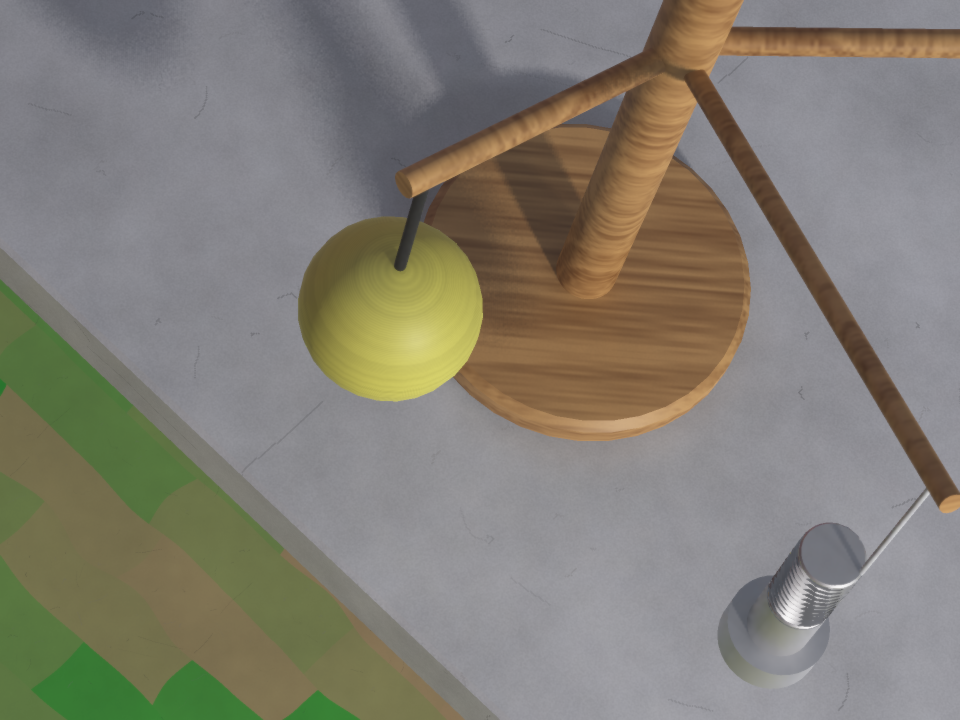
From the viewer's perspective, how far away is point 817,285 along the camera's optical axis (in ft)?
2.600

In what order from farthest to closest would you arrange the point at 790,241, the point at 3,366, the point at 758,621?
the point at 3,366, the point at 758,621, the point at 790,241

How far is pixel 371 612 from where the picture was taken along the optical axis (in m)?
0.975

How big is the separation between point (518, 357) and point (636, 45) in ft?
0.458

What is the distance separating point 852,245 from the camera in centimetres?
104.1

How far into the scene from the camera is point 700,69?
0.855 meters

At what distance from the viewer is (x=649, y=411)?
0.989 metres

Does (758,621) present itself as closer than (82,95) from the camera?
Yes

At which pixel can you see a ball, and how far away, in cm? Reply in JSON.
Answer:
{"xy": [389, 310], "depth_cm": 87.4}

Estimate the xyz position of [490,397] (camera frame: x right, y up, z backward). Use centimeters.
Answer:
(0.4, -1.3, -98.5)

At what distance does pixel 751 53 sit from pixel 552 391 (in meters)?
0.173

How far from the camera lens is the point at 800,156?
1.052 metres

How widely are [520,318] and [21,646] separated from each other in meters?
0.867

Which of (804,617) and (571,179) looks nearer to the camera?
(804,617)

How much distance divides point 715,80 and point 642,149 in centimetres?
16.6

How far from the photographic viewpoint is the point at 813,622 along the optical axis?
32.96 inches

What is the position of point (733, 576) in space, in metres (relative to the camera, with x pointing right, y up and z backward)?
(0.085, -0.072, -0.985)

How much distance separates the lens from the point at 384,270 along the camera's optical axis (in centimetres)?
87.6
